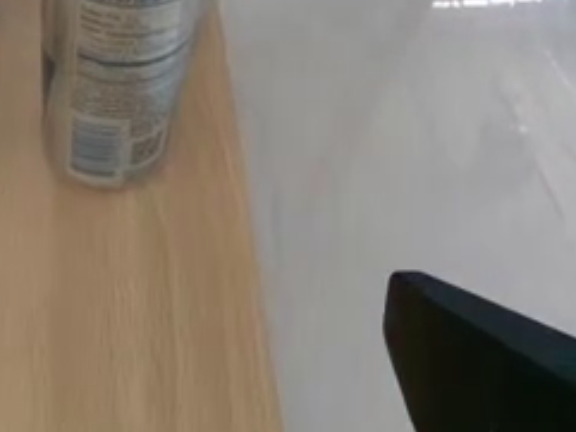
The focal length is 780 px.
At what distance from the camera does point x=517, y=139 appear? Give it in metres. about 0.483 m
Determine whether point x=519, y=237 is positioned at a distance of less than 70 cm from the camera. yes
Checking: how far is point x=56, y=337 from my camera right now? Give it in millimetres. about 300 mm
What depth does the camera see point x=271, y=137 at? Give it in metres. about 0.436 m
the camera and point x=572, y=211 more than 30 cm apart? yes
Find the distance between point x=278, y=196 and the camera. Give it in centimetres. about 41.9 cm
